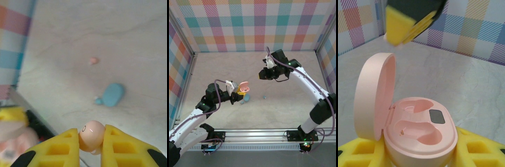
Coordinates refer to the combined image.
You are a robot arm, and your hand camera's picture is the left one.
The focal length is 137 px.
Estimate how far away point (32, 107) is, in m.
0.57
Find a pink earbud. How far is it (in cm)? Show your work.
Location: (91, 134)
Endpoints: (87, 152), (94, 120)
Span in the image = √((94 − 87)² + (152 − 120)²) = 33 px
Real span ≈ 1.9 cm
Distance from the camera = focal length × real span / span in the image = 137 × 1.9 / 33 = 7.9 cm
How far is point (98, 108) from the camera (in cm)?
36.9
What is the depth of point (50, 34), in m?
0.50
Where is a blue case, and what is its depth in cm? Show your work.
Location: (113, 94)
Endpoints: (105, 105), (120, 84)
Span in the image = √((120 − 105)² + (105 − 84)²) = 26 px
Real span ≈ 6.3 cm
Distance from the camera = focal length × real span / span in the image = 137 × 6.3 / 26 = 33.2 cm
